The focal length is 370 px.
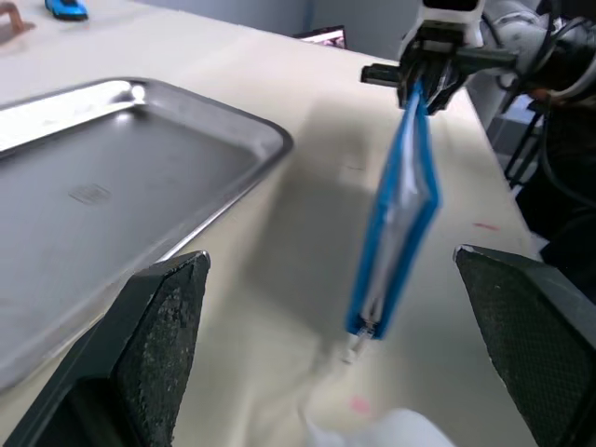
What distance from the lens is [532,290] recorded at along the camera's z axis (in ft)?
0.230

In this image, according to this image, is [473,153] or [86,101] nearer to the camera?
[86,101]

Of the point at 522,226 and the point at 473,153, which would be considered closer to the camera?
the point at 522,226

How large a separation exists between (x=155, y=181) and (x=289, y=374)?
0.186 m

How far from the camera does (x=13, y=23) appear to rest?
0.508 metres

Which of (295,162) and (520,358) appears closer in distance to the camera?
(520,358)

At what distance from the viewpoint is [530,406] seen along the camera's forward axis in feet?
0.232

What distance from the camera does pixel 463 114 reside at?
51.8 cm

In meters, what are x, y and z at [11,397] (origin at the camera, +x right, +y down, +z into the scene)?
(-0.118, 0.072, 0.147)

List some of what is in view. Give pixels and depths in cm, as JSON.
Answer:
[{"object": "pack", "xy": [396, 224], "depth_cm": 14.8}]

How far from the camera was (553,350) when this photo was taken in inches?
2.53

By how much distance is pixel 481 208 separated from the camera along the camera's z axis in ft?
1.081

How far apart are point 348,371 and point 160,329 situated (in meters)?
0.138

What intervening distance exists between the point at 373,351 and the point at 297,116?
298 millimetres

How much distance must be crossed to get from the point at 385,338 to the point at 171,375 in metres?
0.151

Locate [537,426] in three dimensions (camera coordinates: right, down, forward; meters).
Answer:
(0.045, 0.039, 0.068)

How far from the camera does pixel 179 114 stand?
371mm

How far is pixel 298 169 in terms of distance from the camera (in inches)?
13.01
